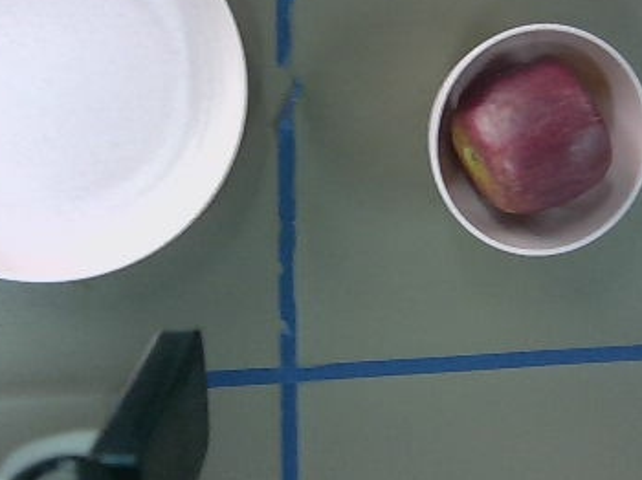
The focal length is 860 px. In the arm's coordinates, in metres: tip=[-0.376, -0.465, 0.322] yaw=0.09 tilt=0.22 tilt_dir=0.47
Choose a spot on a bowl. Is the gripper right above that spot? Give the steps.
Bowl: pixel (553, 231)
Going straight down, the gripper lands at: (314, 145)
Gap right in the picture ≈ 0.123 m
Gap up in the picture ≈ -0.046 m
Picture right, in the arm's axes = (cos(yaw), sin(yaw)) = (cos(0.09), sin(0.09)) = (0.996, 0.090)
Picture up, in the arm's axes = (-sin(yaw), cos(yaw)) = (-0.090, 0.996)
Move = gap right · picture right + gap up · picture up = 0.123 · (0.996, 0.090) + (-0.046) · (-0.090, 0.996) = (0.127, -0.035) m
Target = tip + move = (-0.376, -0.465) + (0.127, -0.035) = (-0.249, -0.500) m
Distance to move = √(0.127² + (-0.035)²) = 0.132 m
Lined up (within 0.02 m)? 0.132 ≥ 0.02, so no
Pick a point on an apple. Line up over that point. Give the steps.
Apple: pixel (532, 143)
Going straight down, the gripper lands at: (314, 145)
Gap right in the picture ≈ 0.104 m
Gap up in the picture ≈ 0.005 m
Picture right, in the arm's axes = (cos(yaw), sin(yaw)) = (cos(0.09), sin(0.09)) = (0.996, 0.090)
Picture up, in the arm's axes = (-sin(yaw), cos(yaw)) = (-0.090, 0.996)
Move = gap right · picture right + gap up · picture up = 0.104 · (0.996, 0.090) + 0.005 · (-0.090, 0.996) = (0.103, 0.014) m
Target = tip + move = (-0.376, -0.465) + (0.103, 0.014) = (-0.273, -0.451) m
Distance to move = √(0.103² + 0.014²) = 0.104 m
Lined up already (within 0.02 m)? 0.104 ≥ 0.02, so no
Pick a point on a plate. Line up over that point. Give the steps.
Plate: pixel (30, 85)
Going straight down, the gripper lands at: (314, 145)
Gap right in the picture ≈ -0.143 m
Gap up in the picture ≈ 0.038 m
Picture right, in the arm's axes = (cos(yaw), sin(yaw)) = (cos(0.09), sin(0.09)) = (0.996, 0.090)
Picture up, in the arm's axes = (-sin(yaw), cos(yaw)) = (-0.090, 0.996)
Move = gap right · picture right + gap up · picture up = -0.143 · (0.996, 0.090) + 0.038 · (-0.090, 0.996) = (-0.146, 0.025) m
Target = tip + move = (-0.376, -0.465) + (-0.146, 0.025) = (-0.522, -0.440) m
Distance to move = √((-0.146)² + 0.025²) = 0.148 m
Lined up already (within 0.02 m)? 0.148 ≥ 0.02, so no
